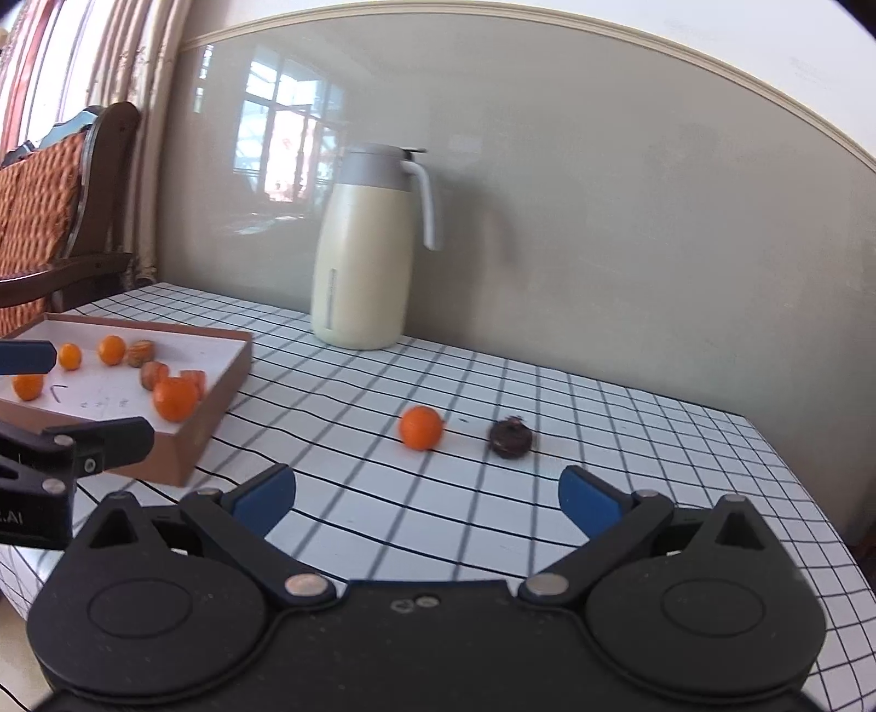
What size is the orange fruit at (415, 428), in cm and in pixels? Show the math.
Real span ~ 3.8 cm
Opposite edges: (398, 428), (443, 428)
Span in the image = 443 - 398 = 45 px
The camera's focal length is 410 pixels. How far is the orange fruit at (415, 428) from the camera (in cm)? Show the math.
Distance = focal length * real span / span in the image = 410 * 3.8 / 45 = 34.6 cm
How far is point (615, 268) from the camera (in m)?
0.560
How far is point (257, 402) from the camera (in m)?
0.388
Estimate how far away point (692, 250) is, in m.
0.517
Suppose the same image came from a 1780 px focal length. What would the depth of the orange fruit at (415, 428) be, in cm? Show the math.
Distance = focal length * real span / span in the image = 1780 * 3.8 / 45 = 150.3 cm
